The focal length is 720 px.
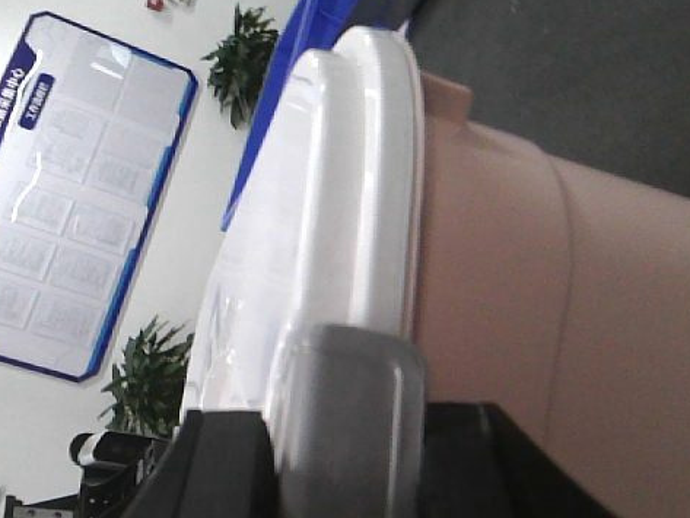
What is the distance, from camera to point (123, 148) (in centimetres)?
337.9

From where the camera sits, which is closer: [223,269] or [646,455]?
[646,455]

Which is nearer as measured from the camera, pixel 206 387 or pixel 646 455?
pixel 646 455

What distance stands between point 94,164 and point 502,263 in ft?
11.243

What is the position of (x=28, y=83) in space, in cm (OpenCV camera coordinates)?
(-143.3, -79.4, 327.3)

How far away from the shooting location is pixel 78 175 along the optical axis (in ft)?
10.801

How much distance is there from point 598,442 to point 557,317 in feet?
0.084

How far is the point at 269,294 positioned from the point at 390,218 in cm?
6.7

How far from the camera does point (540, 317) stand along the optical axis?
0.467ft

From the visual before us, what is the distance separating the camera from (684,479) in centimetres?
14.8

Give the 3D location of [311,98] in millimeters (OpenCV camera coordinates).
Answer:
(-7, -32, 143)

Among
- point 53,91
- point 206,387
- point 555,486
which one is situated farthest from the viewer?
point 53,91

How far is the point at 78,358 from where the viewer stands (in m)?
3.178

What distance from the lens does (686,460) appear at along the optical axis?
0.488ft

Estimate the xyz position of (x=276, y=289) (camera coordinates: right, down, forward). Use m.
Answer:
(-0.017, 0.008, 0.176)

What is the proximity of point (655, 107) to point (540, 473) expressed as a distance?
0.320m

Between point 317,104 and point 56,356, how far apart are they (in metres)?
3.295

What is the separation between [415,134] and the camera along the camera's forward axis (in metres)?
0.135

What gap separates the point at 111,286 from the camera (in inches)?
128.93

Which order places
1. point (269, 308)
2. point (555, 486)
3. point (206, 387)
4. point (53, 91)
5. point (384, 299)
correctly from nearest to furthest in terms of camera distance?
point (555, 486) < point (384, 299) < point (269, 308) < point (206, 387) < point (53, 91)

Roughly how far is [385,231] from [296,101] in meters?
0.050

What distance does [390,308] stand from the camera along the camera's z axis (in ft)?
0.380

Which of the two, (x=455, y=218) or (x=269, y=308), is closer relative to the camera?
(x=455, y=218)
